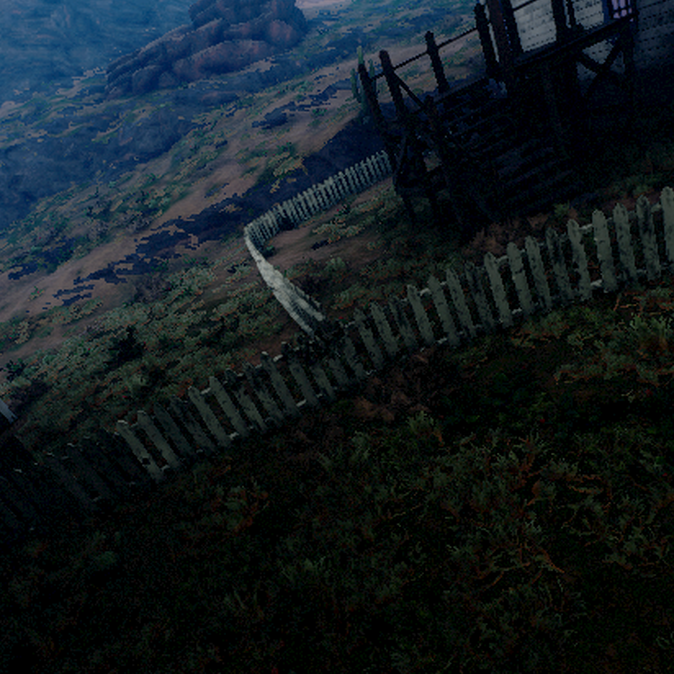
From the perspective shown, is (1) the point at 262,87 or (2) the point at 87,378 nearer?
(2) the point at 87,378

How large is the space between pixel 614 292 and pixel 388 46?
38994mm

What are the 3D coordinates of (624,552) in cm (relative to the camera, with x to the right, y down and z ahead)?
(192, 145, 338)

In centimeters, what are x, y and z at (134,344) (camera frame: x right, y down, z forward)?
(-545, 26, 1415)

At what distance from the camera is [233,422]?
22.2 feet

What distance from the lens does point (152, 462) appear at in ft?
22.1

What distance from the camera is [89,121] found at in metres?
42.8

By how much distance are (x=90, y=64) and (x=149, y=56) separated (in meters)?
15.5

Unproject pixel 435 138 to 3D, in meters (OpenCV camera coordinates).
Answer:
(1.77, -3.51, 9.81)

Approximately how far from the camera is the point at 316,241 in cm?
1642

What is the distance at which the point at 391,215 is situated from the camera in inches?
582

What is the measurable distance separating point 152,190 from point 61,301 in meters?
9.79

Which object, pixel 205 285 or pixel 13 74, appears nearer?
pixel 205 285

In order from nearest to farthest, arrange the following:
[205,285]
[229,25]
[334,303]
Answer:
[334,303]
[205,285]
[229,25]

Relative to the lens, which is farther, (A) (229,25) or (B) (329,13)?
(B) (329,13)

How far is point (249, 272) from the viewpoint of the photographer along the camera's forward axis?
53.5 ft

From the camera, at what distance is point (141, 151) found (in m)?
38.2

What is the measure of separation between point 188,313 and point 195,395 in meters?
8.65

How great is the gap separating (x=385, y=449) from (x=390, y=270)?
572 centimetres

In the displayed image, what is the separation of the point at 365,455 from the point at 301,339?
1932 millimetres

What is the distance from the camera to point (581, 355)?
18.5ft

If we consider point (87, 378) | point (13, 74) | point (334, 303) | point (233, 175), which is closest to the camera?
point (334, 303)

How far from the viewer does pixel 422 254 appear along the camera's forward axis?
10.8 m
